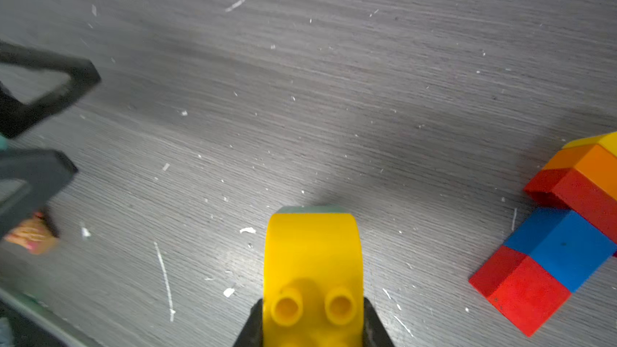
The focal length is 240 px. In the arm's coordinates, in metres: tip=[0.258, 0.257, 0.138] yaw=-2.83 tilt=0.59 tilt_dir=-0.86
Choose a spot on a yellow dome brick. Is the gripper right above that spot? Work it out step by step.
Yellow dome brick: pixel (314, 253)
Where the gripper would land: (318, 309)
Offset right in the image ≈ 0.004 m
Offset up in the image ≈ 0.024 m
Image right, in the arm's axes = (cos(yaw), sin(yaw)) = (cos(-2.83), sin(-2.83)) = (-0.952, -0.307)
Image up, in the arm's axes = (-sin(yaw), cos(yaw)) = (0.307, -0.952)
Move = offset right × image right + offset up × image up = 0.004 × (-0.952, -0.307) + 0.024 × (0.307, -0.952) = (0.004, -0.024) m
New position = tip + move = (0.258, 0.257) + (0.004, -0.024) = (0.262, 0.233) m
Distance to move = √(0.004² + (-0.024)²) = 0.024 m
Lined up (within 0.02 m)? 0.024 ≥ 0.02, so no
